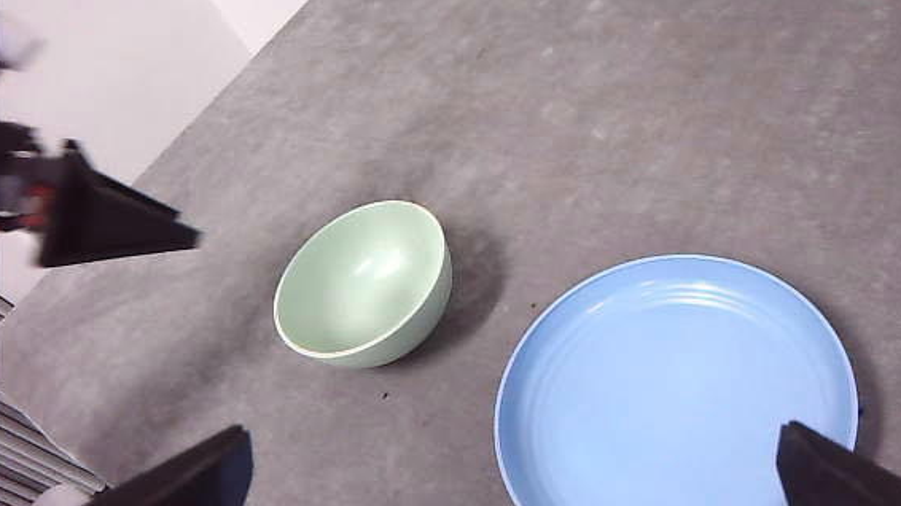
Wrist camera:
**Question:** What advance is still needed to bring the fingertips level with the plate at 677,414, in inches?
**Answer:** 10.0

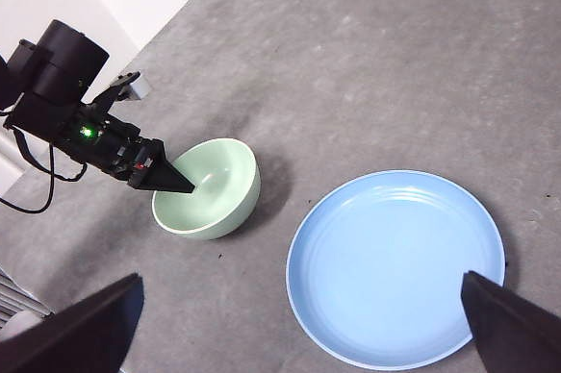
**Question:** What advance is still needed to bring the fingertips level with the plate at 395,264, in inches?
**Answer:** 10.0

